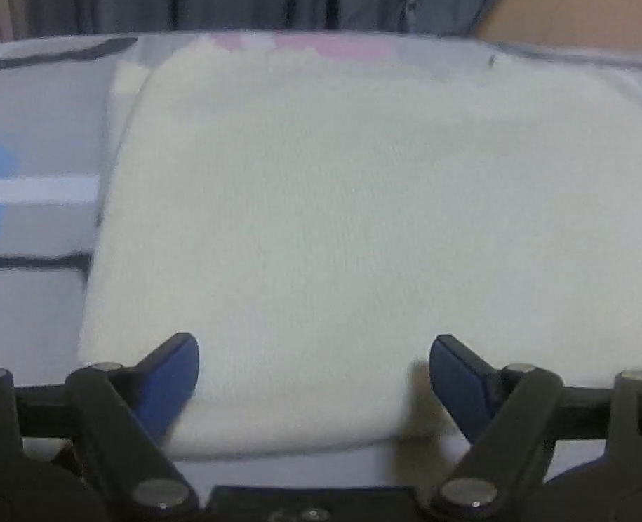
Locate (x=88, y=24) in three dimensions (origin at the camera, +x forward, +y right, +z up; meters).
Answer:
(1.048, -0.545, 0.544)

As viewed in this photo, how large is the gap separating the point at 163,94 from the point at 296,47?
12.5 cm

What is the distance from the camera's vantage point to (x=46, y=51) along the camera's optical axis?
1.171ft

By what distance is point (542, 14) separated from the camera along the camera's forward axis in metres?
1.23

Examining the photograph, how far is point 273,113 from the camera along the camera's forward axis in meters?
0.30

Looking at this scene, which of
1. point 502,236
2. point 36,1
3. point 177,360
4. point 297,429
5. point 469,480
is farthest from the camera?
point 36,1

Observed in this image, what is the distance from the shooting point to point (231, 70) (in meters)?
0.33

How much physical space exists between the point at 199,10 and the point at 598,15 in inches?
43.56

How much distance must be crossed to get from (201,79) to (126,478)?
0.981ft

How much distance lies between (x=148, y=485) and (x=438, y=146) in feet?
0.84

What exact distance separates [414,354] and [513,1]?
4.383 feet

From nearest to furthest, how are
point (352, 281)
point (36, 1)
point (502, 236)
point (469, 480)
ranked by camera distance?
point (469, 480), point (352, 281), point (502, 236), point (36, 1)

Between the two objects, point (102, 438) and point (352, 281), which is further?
point (352, 281)

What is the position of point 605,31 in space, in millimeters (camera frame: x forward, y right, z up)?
(1277, 847, 660)

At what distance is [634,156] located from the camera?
0.980ft

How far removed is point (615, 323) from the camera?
190 mm

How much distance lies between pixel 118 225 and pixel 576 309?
19.3cm

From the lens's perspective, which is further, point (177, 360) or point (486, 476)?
point (177, 360)

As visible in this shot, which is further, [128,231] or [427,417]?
[128,231]

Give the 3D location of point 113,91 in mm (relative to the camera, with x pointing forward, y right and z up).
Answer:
(301, -131, 105)

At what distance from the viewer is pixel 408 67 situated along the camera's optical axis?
1.194 ft

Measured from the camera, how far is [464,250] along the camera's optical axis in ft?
0.70

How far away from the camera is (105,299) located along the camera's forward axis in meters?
0.18
